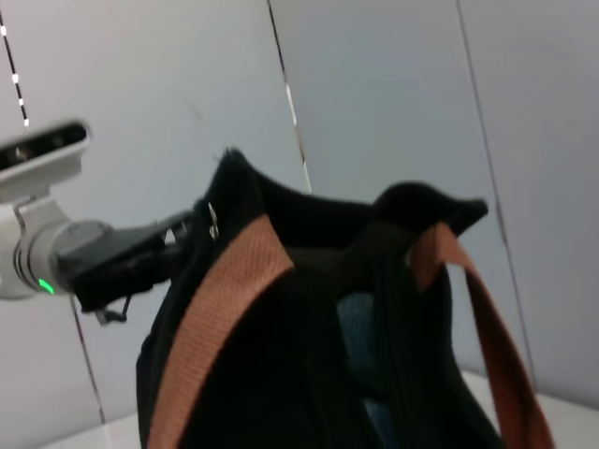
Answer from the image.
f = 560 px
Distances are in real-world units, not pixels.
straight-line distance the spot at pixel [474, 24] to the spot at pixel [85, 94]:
20.7 in
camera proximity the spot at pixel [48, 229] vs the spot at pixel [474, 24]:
the spot at pixel [48, 229]
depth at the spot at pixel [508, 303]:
25.3 in
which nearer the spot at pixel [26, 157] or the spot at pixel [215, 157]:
the spot at pixel [26, 157]
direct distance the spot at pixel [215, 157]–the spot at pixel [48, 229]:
16.0 in
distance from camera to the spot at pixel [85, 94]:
31.4 in
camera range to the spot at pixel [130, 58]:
32.3 in
